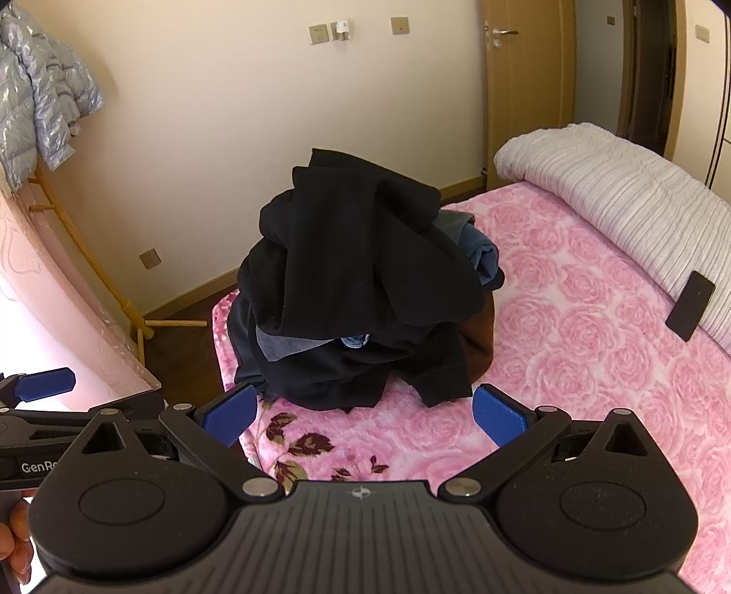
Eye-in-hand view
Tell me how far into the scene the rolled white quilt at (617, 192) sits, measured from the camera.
25.4 in
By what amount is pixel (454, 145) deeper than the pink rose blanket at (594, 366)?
44.5 in
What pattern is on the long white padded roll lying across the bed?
Thin stripes
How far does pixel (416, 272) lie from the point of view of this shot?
11.9 in
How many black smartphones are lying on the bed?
There is one black smartphone on the bed.
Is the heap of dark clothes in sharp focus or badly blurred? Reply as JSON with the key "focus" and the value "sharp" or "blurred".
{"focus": "sharp"}
